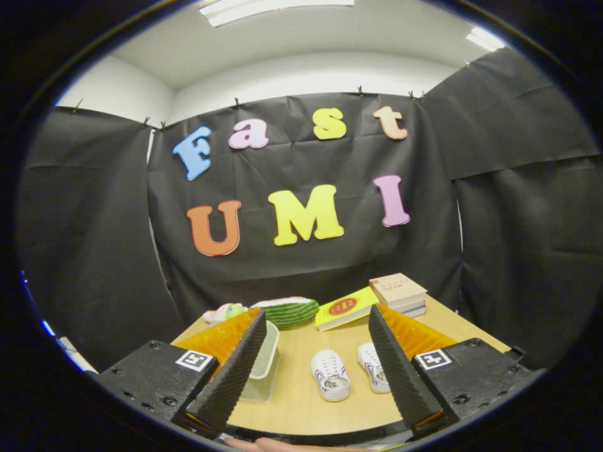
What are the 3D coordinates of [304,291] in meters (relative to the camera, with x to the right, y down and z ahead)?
(0.010, 0.386, 0.992)

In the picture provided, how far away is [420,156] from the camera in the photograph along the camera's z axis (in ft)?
3.12

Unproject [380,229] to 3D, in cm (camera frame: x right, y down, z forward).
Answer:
(40.1, 2.0, 98.1)

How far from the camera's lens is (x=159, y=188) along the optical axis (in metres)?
1.01

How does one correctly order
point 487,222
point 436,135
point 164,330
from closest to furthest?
1. point 487,222
2. point 164,330
3. point 436,135

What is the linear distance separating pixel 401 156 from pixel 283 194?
2.283 ft

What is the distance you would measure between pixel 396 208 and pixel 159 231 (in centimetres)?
135.4

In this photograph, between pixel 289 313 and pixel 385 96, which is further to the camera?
pixel 385 96

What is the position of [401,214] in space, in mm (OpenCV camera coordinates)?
(519, -72, 969)

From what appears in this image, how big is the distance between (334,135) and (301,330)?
44.88 inches

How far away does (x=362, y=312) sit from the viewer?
2.234 feet

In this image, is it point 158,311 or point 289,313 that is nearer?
point 289,313

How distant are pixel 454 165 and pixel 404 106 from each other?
0.56 metres

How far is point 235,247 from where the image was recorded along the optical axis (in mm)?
1021

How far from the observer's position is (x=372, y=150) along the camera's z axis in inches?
38.69

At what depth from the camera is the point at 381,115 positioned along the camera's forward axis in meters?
0.98

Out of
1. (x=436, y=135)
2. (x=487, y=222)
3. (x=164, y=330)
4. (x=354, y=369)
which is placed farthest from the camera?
(x=436, y=135)

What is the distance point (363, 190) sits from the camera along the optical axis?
100.0 cm

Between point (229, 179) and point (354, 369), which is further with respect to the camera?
point (229, 179)

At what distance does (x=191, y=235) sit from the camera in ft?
3.45

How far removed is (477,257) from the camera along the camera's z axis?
0.79m

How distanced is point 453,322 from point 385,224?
0.65m

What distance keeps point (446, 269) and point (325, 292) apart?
0.73 m
